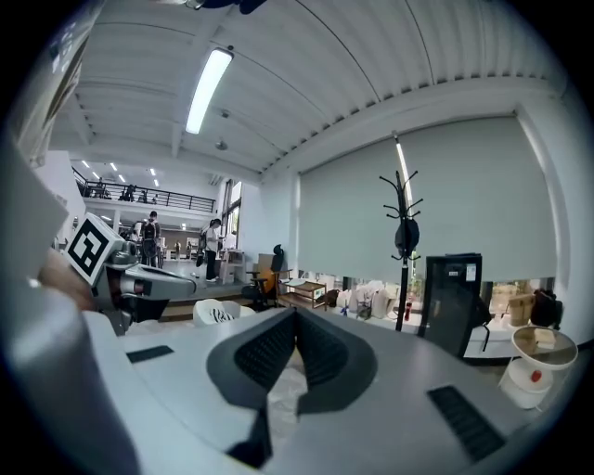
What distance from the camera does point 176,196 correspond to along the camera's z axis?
19.197 ft

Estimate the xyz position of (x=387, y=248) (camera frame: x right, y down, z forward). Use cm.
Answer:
(102.2, 11.4, 147.1)

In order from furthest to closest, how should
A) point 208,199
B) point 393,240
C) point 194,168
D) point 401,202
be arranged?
1. point 208,199
2. point 194,168
3. point 393,240
4. point 401,202

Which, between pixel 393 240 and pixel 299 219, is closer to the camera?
pixel 393 240

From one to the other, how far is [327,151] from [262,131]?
110.1 centimetres

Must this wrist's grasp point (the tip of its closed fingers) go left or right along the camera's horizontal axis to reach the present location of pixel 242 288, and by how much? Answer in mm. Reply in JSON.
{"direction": "left", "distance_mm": 952}

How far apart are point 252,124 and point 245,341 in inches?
100.02

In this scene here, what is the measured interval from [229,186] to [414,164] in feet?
23.97

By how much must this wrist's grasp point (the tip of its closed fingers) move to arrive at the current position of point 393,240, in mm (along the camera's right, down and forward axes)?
(1080, -26, 1327)

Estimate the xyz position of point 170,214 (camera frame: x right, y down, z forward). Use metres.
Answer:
(-6.676, -1.222, 5.662)

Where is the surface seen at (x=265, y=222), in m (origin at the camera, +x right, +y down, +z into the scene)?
(-0.732, -0.352, 2.978)

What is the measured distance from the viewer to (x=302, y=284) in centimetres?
174.9

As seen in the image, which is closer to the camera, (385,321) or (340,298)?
(385,321)

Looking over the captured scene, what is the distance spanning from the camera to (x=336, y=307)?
1.65 meters

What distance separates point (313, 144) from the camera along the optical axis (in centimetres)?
200.9

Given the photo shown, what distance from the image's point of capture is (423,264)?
1.17 meters

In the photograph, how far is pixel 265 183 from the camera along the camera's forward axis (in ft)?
10.35

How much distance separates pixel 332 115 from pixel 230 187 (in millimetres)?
6156

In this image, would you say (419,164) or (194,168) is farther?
(194,168)

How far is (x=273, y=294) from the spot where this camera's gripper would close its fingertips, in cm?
213.7

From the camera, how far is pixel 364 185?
1724 millimetres

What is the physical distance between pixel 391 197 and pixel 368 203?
11.90 inches

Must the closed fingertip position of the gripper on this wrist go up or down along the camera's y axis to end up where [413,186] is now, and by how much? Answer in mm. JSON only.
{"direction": "up", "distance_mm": 647}

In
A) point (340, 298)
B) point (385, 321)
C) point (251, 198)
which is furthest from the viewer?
point (251, 198)

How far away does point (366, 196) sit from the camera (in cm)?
169.6

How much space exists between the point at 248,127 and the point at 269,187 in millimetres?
1376

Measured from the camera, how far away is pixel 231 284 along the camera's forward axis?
281.6 centimetres
